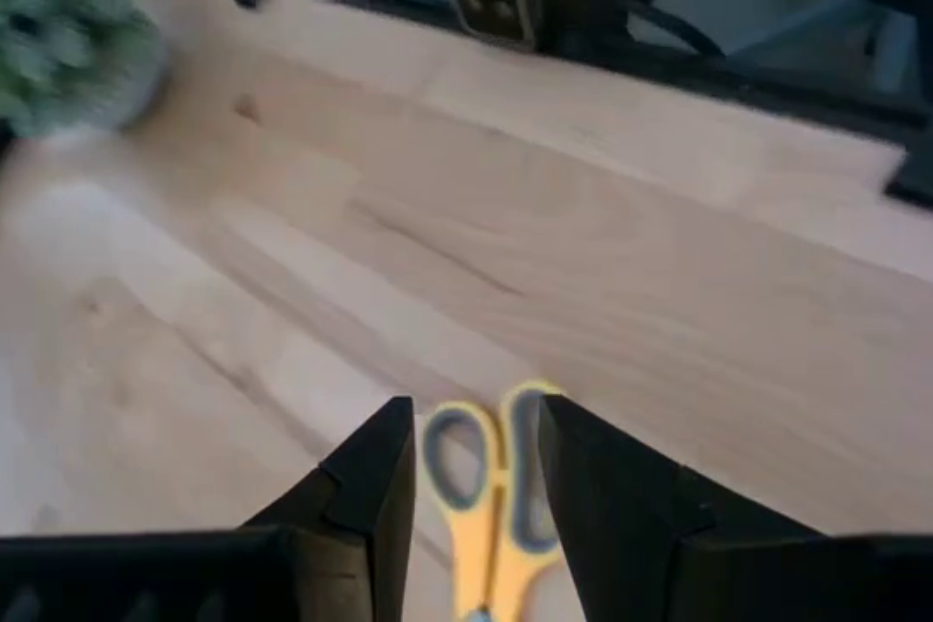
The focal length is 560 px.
Prompt: If a flashlight at the green spiky plant ball seen at (x=54, y=61) were aimed straight at the scissors seen at (x=500, y=555), which way across the photo would its beam point, left or right?
Response: Right.

Prompt: Is the list [the scissors seen at (x=500, y=555), the green spiky plant ball seen at (x=54, y=61)] already sorted by image x from largest to smallest, with x growing rightward?
Response: Yes.

Prompt: Suppose the image is a map with north at the top. Is the scissors seen at (x=500, y=555) north of the green spiky plant ball seen at (x=54, y=61)?
Response: No.

Prompt: In a depth visualization where nearer surfaces are drawn brighter, which would appear darker, the green spiky plant ball seen at (x=54, y=61) or the scissors seen at (x=500, y=555)?
Response: The green spiky plant ball.

Prompt: For a loop over y counting up from 0 in top-left-origin pixel coordinates, which is reached first, the green spiky plant ball seen at (x=54, y=61) or the scissors seen at (x=500, y=555)?
Response: The green spiky plant ball.

